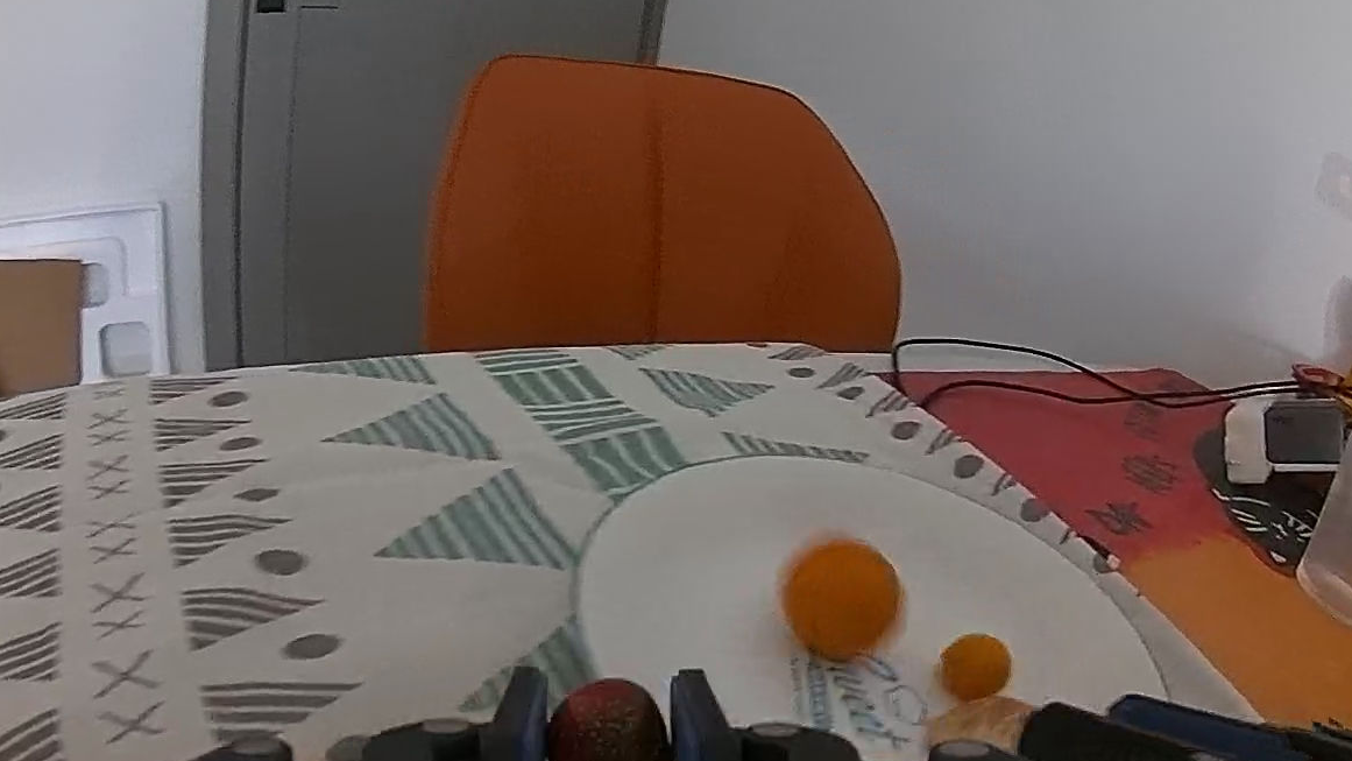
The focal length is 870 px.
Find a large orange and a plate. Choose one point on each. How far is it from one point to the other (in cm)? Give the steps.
Large orange: at (840, 592), depth ≈ 28.2 cm
Plate: at (678, 577), depth ≈ 29.8 cm
Difference in the image plane ≈ 5.4 cm
Depth difference = 29.8 - 28.2 = 1.6 cm
Straight-line distance = sqrt(difference in the image plane^2 + depth difference^2) = sqrt(5.4^2 + 1.6^2) = 5.6 cm
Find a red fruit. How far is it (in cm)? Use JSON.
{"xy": [607, 739], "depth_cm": 12.9}
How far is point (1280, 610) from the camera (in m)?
0.388
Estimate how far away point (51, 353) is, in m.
1.334
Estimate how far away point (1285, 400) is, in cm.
52.1
